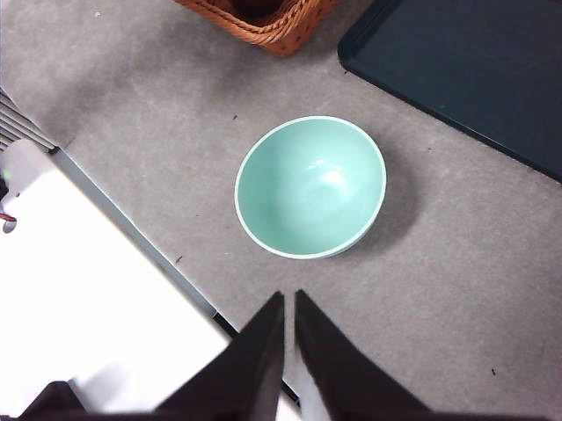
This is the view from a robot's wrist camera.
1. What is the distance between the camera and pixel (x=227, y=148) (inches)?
16.1 inches, roughly.
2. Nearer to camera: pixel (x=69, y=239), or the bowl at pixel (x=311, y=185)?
Closer: the bowl at pixel (x=311, y=185)
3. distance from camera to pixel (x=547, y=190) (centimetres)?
30.4 centimetres, roughly.
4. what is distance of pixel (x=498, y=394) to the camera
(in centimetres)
Maybe 26.8 centimetres.
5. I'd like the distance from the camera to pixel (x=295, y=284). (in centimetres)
Estimated at 33.8 centimetres.
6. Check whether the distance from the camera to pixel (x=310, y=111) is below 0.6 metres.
Yes.
